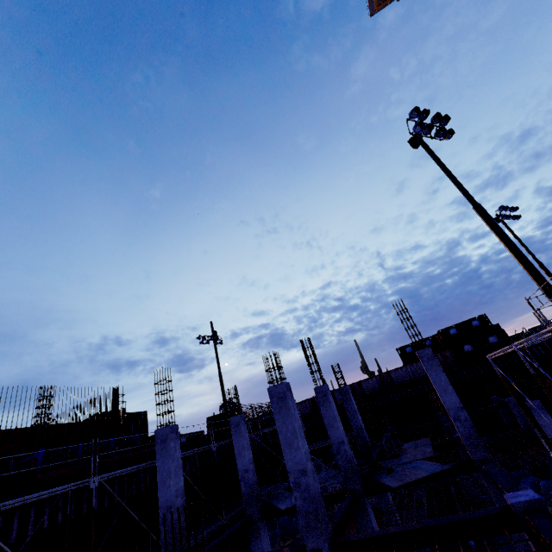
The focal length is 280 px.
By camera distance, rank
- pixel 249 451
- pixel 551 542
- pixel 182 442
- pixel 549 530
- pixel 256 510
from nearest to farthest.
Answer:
pixel 551 542 → pixel 549 530 → pixel 256 510 → pixel 249 451 → pixel 182 442

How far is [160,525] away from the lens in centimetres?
916

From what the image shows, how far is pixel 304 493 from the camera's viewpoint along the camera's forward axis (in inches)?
304

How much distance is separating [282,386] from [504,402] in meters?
22.6

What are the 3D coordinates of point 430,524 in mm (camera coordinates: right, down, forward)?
(3670, 5899, 6543)

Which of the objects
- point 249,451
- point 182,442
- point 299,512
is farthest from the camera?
point 182,442

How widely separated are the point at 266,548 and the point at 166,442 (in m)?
7.23

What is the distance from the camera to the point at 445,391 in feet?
36.7

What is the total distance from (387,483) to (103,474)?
11645mm

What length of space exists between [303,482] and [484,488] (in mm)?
11614

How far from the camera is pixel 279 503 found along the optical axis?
12.9 m

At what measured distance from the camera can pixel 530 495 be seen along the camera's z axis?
6070 mm

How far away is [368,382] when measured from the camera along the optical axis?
36844mm

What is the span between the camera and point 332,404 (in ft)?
42.4

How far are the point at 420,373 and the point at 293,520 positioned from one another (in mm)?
24180

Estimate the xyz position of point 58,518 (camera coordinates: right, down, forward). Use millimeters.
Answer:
(-8711, 9711, 11039)

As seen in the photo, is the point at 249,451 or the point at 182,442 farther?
the point at 182,442

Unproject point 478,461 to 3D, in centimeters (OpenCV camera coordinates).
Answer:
(739, 679, 1008)

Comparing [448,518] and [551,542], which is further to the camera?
[448,518]

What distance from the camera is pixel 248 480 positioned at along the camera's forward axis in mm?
13227

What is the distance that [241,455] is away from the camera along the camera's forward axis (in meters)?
13.8

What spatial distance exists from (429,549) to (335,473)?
16.9 ft

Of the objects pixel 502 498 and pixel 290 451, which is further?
pixel 502 498
